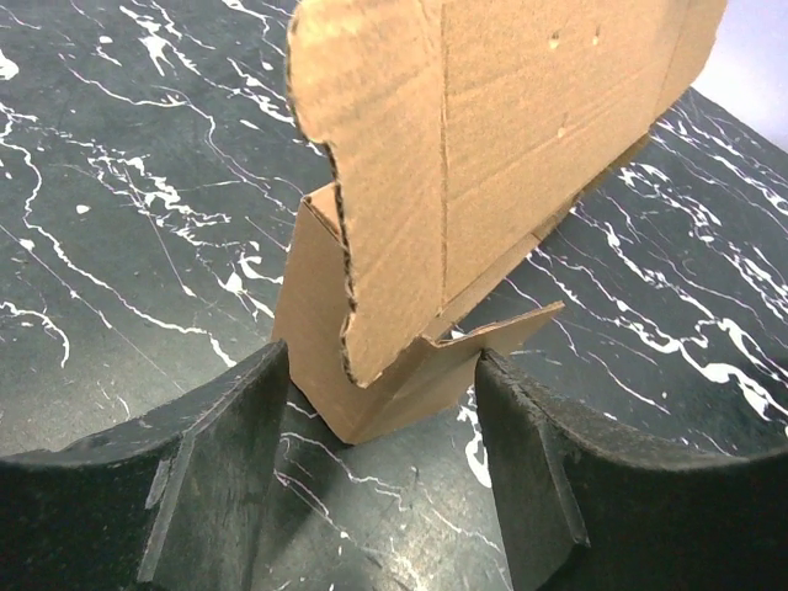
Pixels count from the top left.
Input: Estimate the distance between the fingertips and the brown cardboard box near (466,117). Roughly is fine.
Output: 0.08 m
